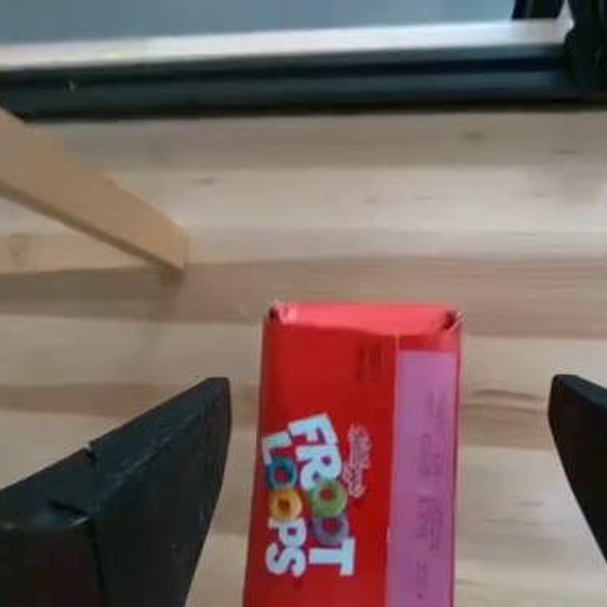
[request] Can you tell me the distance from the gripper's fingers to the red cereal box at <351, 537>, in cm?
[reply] Approximately 2.7cm.
